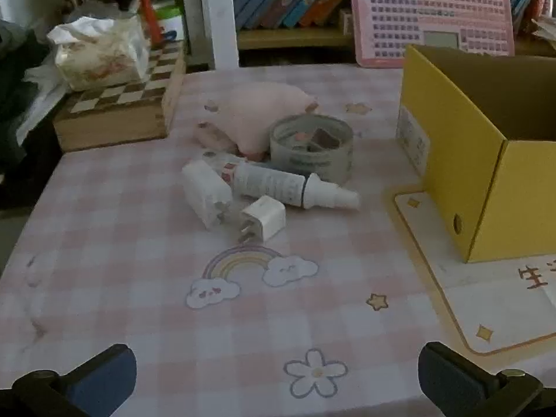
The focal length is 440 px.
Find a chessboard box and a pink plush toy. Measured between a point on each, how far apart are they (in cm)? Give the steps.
Chessboard box: pixel (135, 111), depth: about 48.3 cm
Pink plush toy: pixel (255, 106), depth: about 43.6 cm
Difference in the image plane: about 14.7 cm
Depth difference = 48.3 - 43.6 = 4.7 cm
Distance = sqrt(difference in the image plane^2 + depth difference^2) = sqrt(14.7^2 + 4.7^2) = 15.4 cm
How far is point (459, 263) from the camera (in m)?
0.340
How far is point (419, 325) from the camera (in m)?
0.298
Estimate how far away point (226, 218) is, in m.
0.391
